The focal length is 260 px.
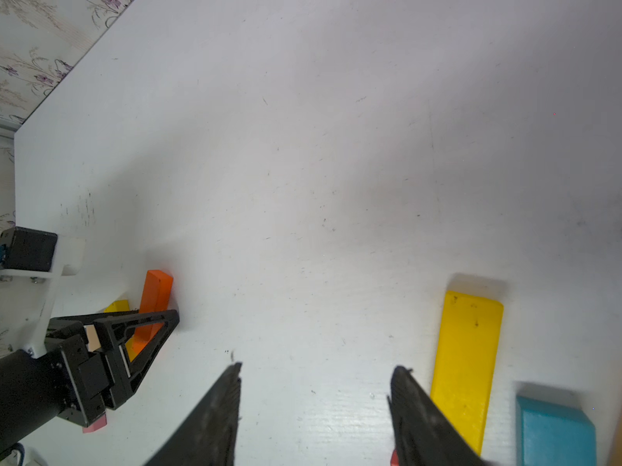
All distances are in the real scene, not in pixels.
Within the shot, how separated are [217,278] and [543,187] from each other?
255 mm

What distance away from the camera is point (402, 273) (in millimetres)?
184

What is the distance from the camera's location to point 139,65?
1.106 ft

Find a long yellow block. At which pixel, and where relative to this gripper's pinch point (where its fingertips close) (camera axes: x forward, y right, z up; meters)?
(466, 355), offset (0.060, 0.087, -0.016)

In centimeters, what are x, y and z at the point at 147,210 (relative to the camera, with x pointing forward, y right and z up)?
(30.6, -19.2, 2.5)

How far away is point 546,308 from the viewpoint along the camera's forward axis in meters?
0.149

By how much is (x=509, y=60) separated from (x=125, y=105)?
16.46 inches

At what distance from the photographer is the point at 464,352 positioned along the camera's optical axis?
0.508 ft

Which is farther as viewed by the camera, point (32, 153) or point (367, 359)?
point (32, 153)

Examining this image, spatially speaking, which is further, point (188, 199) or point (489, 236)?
point (188, 199)

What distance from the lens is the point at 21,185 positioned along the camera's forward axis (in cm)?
48.2

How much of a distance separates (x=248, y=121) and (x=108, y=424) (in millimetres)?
371

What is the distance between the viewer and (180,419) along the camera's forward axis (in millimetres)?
262

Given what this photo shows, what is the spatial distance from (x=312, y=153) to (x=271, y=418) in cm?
21.0

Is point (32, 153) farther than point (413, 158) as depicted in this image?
Yes

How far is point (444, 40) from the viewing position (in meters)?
0.181

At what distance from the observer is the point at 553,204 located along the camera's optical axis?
15.1 centimetres

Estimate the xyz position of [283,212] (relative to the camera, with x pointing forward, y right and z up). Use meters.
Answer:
(0.226, -0.023, 0.016)
